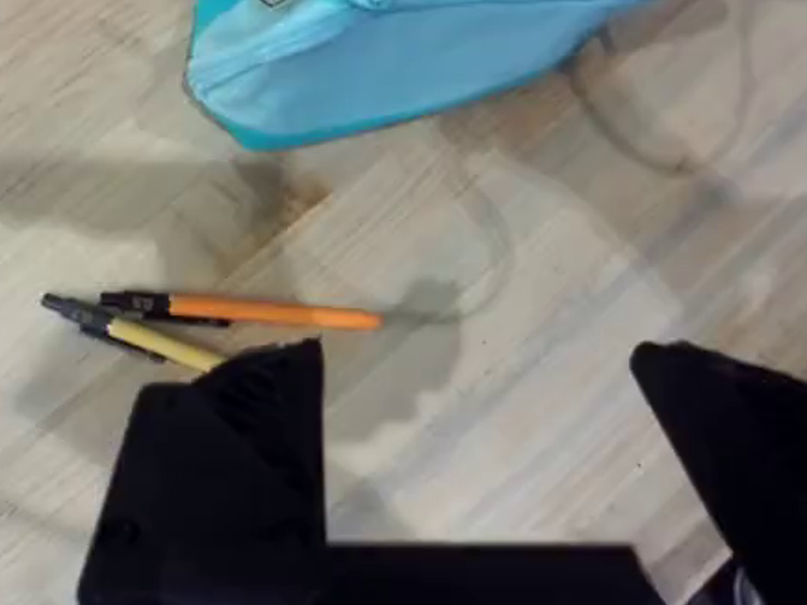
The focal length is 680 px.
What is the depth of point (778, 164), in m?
0.439
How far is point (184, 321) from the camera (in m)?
0.342
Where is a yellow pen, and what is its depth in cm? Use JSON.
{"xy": [86, 316], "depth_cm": 32.7}
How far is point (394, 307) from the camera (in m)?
0.376
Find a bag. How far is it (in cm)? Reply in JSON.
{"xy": [329, 58], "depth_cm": 28.2}
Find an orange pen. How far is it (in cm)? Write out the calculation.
Pixel: (160, 307)
Endpoints: (102, 303), (380, 318)
Size in pixels = √((380 - 102)² + (318 - 303)²) = 278 px
Physical size ≈ 14.4 cm
Distance = focal length · physical size / size in pixels = 680 · 14.4 / 278 = 35.2 cm
